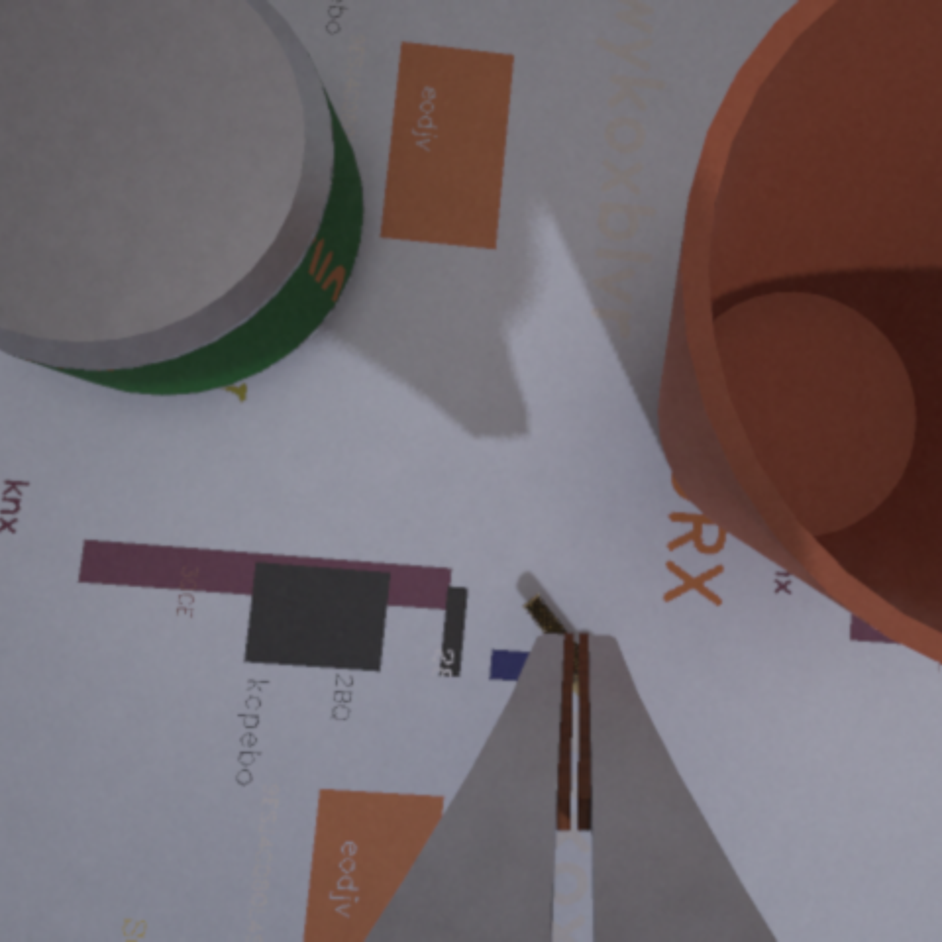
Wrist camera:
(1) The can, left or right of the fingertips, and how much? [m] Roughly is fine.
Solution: Roughly 0.08 m left for the can.
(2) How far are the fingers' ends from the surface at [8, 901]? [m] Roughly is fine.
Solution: Distance is 0.14 m.
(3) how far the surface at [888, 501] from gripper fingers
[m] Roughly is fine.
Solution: Looks like 0.09 m.
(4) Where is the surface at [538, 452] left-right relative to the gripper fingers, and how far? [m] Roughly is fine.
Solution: Approximately 0.01 m left.
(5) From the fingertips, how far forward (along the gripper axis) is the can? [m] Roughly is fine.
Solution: Looks like 0.04 m.
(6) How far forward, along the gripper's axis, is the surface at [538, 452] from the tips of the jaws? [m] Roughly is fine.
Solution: 0.06 m ahead.
